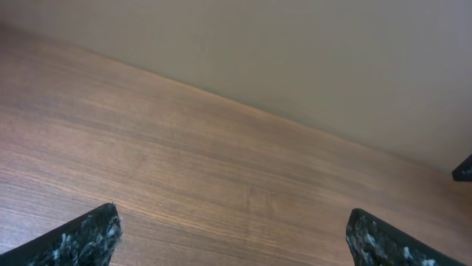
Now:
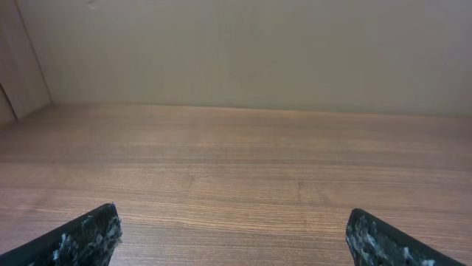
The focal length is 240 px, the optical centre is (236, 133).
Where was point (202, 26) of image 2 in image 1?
out of view
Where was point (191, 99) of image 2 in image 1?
[163, 69]
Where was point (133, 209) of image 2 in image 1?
[66, 178]
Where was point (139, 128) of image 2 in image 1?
[97, 84]
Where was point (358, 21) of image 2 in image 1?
[348, 45]
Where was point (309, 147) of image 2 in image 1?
[269, 154]
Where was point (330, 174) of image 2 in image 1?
[282, 187]
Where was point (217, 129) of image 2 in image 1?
[182, 110]
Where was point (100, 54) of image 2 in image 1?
out of view
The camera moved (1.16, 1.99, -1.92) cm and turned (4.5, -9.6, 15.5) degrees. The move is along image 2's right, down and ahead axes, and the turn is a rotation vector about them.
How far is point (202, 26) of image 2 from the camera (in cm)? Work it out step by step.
Match in image 1: out of view, so can't triangulate
Depth ≈ 55.4 cm
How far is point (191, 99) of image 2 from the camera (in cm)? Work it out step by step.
Match in image 1: (163, 69)
Lens distortion: small
Corrected for the turn = (163, 69) rotated by (-4.5, 9.6, -15.5) degrees = (194, 106)
Disparity in y = 106 - 99 = 7 px, too small to triangulate
Depth ≈ 64.4 cm
